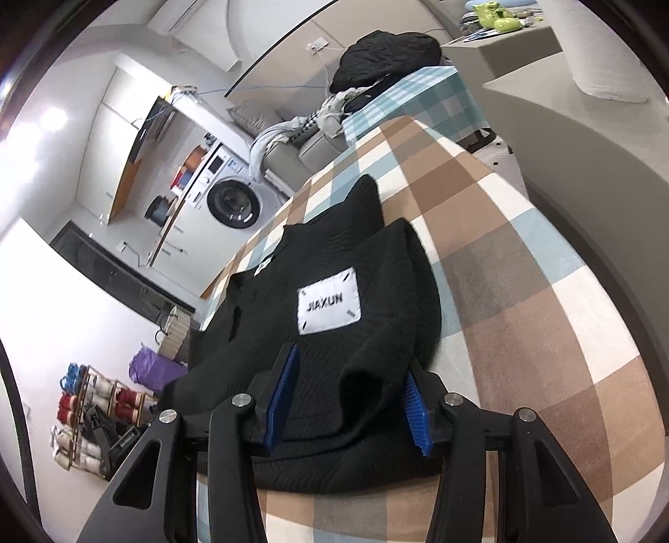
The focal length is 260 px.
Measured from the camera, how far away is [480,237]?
0.573 feet

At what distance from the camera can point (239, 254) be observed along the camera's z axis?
700 mm

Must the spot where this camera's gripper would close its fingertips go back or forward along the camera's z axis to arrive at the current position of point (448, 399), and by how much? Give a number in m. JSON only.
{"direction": "back", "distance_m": 0.052}

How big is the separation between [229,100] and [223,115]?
0.503 m

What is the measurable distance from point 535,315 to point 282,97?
269.4cm

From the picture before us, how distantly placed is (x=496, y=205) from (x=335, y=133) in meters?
1.578

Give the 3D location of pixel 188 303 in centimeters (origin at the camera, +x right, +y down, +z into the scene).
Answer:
(-206.1, 20.4, 300.7)

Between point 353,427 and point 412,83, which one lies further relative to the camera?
point 412,83

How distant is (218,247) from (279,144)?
1.454 meters

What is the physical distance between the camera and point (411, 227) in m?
0.220

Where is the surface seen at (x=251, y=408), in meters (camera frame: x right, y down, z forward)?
(-0.031, 0.041, 0.076)

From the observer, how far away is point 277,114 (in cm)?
200.1

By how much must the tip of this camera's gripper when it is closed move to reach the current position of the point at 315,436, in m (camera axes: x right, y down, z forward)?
(-0.020, 0.068, 0.030)

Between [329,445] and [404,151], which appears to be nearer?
[329,445]

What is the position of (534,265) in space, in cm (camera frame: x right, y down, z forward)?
(12.7, -1.5, 13.2)

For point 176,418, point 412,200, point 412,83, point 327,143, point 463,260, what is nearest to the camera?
point 176,418

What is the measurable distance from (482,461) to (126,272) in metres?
3.784

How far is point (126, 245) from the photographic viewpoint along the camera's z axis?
2.541 metres

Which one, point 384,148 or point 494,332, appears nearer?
point 494,332

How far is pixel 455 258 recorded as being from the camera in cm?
18.4

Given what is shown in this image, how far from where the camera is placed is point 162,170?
2408mm

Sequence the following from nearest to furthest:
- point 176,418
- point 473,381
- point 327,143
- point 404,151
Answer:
point 176,418 → point 473,381 → point 404,151 → point 327,143

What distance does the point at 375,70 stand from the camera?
118.3 cm

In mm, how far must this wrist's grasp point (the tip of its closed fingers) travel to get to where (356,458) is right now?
68

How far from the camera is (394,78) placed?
1156mm

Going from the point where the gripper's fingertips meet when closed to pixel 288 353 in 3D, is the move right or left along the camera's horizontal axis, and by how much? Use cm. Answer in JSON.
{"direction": "left", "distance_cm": 2.6}

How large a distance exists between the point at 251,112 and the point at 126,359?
2272 millimetres
